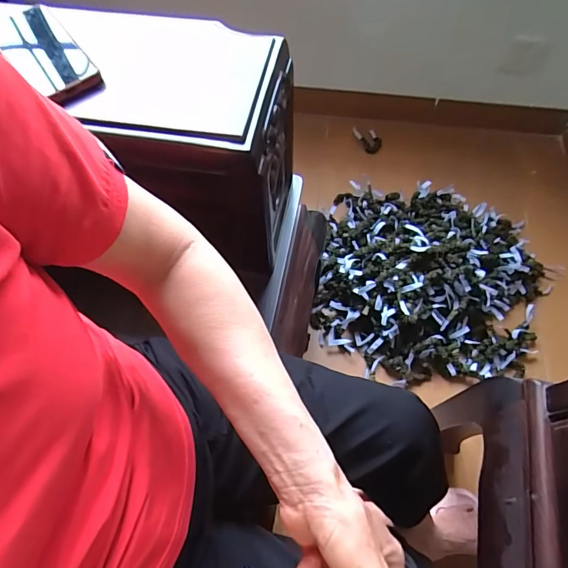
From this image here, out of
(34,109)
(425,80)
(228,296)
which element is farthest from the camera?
(425,80)

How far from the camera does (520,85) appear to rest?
3.657 ft

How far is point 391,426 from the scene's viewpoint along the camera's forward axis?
46.2cm

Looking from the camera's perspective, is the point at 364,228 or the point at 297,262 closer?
the point at 297,262

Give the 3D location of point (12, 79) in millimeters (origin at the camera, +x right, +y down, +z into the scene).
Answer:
(-125, -94, 189)

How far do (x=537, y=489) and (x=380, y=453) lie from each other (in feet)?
0.622

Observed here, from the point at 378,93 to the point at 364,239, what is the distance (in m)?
0.501

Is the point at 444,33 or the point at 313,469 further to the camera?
the point at 444,33

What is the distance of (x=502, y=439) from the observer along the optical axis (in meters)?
0.537

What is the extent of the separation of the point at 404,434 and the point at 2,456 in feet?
1.331

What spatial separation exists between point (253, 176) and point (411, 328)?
2.173 feet

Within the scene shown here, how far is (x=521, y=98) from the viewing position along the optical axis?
3.734 ft

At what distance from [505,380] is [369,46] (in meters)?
0.889

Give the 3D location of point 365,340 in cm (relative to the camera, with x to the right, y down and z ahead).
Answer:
(19.4, 13.6, 96.8)

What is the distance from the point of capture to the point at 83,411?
21.8cm

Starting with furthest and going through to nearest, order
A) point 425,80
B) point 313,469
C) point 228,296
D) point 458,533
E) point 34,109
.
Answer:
point 425,80, point 458,533, point 228,296, point 313,469, point 34,109

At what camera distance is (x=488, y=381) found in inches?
23.80

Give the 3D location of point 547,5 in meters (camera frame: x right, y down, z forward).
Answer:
(0.562, -0.593, 0.899)

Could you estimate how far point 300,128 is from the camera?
4.369ft

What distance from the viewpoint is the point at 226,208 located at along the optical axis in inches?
19.68

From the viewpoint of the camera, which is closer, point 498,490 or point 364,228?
point 498,490

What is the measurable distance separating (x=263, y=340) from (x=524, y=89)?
1.189 m

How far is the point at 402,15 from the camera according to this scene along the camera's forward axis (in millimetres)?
927
